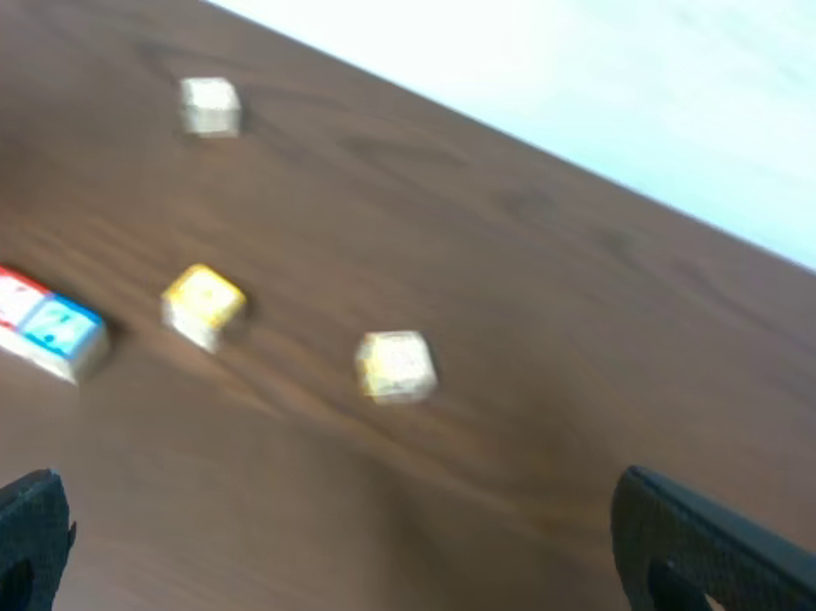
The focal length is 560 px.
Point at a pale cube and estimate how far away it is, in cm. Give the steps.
Location: (395, 359)
Opposite edges: (360, 370), (432, 363)
Size in pixels = √((432 - 360)² + (370 - 363)²) = 72 px
True size ≈ 4.5 cm
Distance from the camera = focal length × true size / size in pixels = 560 × 4.5 / 72 = 35.0 cm
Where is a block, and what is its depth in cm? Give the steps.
Location: (204, 301)
Opposite edges: (171, 285), (228, 324)
Size in pixels = √((228 - 171)² + (324 - 285)²) = 69 px
True size ≈ 4.0 cm
Distance from the camera = focal length × true size / size in pixels = 560 × 4.0 / 69 = 32.5 cm
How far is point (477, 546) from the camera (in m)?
0.31
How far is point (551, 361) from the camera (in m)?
0.39
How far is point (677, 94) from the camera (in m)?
0.46
